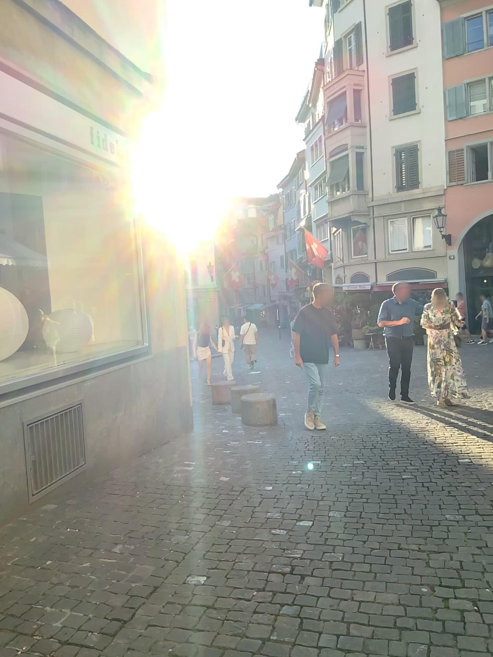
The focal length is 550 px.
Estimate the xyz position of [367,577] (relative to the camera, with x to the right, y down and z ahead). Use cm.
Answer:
(63, 133, 283)

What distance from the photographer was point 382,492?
416cm

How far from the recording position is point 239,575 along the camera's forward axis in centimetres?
291

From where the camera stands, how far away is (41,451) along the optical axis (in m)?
4.08

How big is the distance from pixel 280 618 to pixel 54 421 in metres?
2.48

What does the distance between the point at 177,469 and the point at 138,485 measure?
0.53 metres

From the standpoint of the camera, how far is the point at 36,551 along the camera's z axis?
3205mm

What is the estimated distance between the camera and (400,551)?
311cm

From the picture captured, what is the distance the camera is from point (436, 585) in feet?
8.91

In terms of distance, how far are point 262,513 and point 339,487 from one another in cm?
82

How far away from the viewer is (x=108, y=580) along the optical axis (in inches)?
113

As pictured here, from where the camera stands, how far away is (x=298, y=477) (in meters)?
4.67

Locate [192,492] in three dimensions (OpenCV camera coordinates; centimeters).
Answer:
(-42, 135, 430)

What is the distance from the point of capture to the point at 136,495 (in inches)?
166

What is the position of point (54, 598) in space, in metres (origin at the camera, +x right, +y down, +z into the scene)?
(-0.94, 1.37, 2.70)
